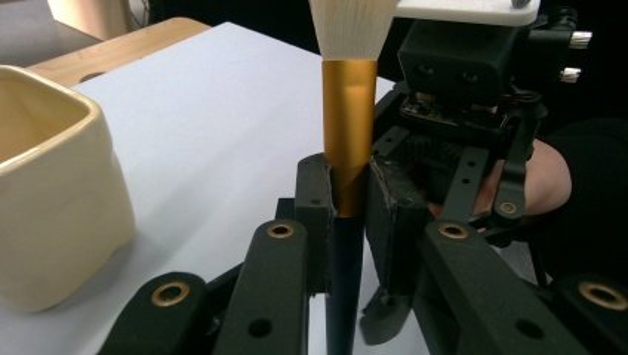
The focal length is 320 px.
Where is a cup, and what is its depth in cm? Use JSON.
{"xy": [65, 210], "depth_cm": 16.5}
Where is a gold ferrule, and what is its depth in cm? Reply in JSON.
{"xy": [350, 76], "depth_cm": 7.7}
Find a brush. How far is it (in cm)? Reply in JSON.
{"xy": [351, 21], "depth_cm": 7.4}
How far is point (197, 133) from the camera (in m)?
0.34
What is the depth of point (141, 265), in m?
0.23
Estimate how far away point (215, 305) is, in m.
0.07
